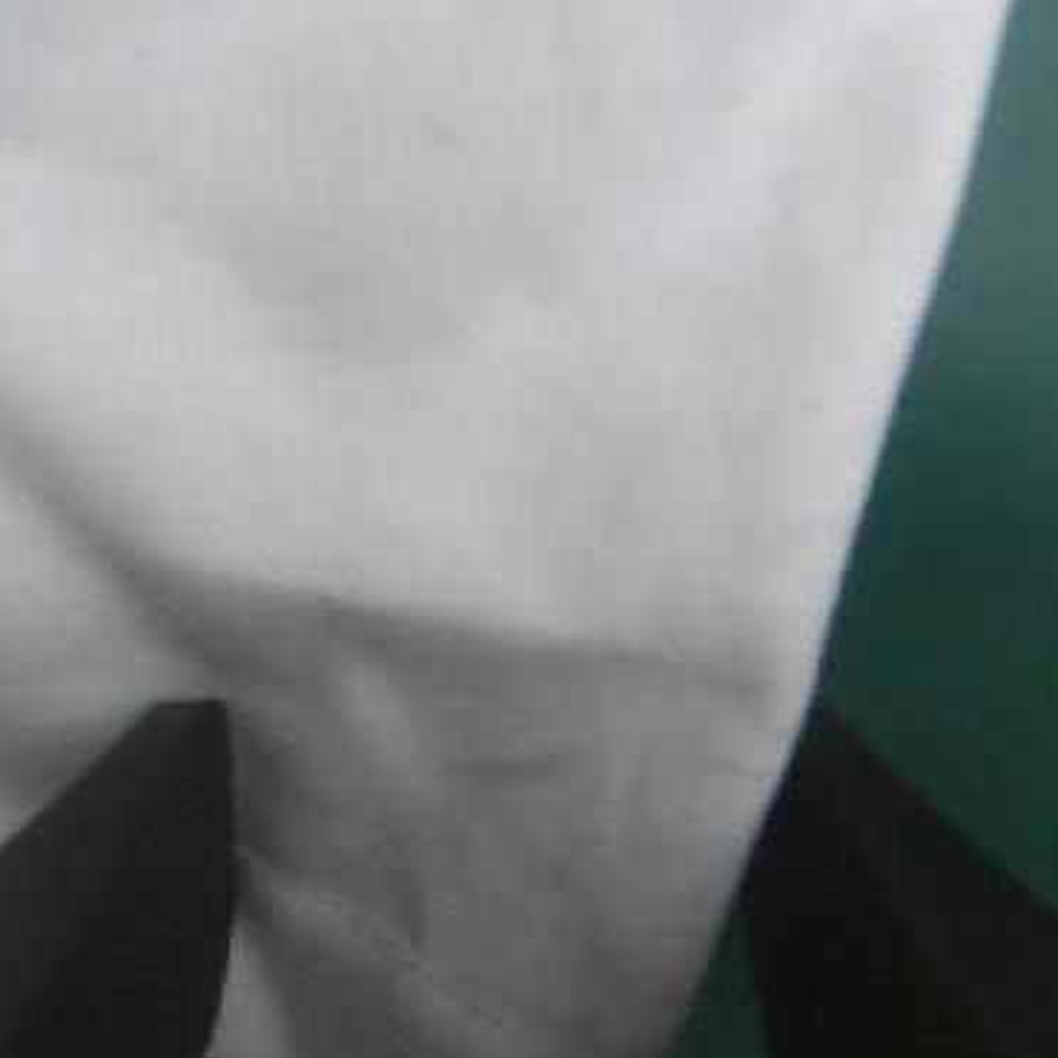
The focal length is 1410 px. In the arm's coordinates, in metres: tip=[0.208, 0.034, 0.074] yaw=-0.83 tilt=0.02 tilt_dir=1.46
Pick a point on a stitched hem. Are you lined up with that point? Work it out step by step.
Stitched hem: at (454, 976)
Going straight down, the gripper lands at: (491, 807)
Gap right in the image ≈ -0.002 m
Gap up in the image ≈ -0.014 m
Image right, in the arm's axes = (cos(yaw), sin(yaw)) = (cos(-0.83), sin(-0.83)) = (0.675, -0.738)
Image up, in the arm's axes = (-sin(yaw), cos(yaw)) = (0.738, 0.675)
Move = gap right · image right + gap up · image up = -0.002 · (0.675, -0.738) + (-0.014) · (0.738, 0.675) = (-0.012, -0.008) m
New position = tip + move = (0.208, 0.034) + (-0.012, -0.008) = (0.196, 0.026) m
Distance to move = √((-0.012)² + (-0.008)²) = 0.014 m
Lined up (within 0.02 m)? 0.014 < 0.02, so yes
